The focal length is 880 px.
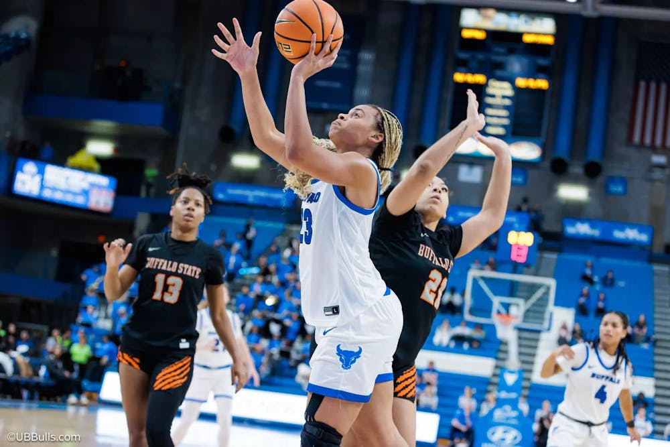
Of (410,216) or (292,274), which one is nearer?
(410,216)

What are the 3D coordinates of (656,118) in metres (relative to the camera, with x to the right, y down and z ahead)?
(10.56, -3.45, 28.83)

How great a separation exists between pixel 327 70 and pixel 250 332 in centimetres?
1264

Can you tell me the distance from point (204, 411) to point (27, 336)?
529 centimetres

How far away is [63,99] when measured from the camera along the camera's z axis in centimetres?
2839

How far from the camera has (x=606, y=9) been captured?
2734 centimetres

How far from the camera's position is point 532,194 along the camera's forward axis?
2875 centimetres

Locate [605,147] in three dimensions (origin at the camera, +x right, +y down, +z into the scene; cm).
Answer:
(894, -253, 2906)

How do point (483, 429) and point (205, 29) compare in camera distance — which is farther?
point (205, 29)

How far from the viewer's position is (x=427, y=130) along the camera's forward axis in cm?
2880

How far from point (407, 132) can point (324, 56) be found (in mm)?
26074

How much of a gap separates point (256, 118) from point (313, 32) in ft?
1.70

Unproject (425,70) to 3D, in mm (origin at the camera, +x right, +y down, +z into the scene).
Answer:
(3079, -5243, 30031)

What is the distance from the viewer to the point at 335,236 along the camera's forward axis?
376 centimetres

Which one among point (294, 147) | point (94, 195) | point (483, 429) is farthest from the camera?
point (94, 195)

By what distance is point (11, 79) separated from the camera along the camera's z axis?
28.4 metres

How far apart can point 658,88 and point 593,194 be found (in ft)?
13.6

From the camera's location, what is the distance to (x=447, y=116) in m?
29.1

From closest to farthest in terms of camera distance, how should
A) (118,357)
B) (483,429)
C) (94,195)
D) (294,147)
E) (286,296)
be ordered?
1. (294,147)
2. (118,357)
3. (483,429)
4. (286,296)
5. (94,195)

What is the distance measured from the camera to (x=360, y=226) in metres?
3.82

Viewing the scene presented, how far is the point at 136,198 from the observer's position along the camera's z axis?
28.1 metres

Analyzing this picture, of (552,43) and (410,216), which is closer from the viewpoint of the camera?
(410,216)

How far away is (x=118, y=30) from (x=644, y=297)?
64.9 ft
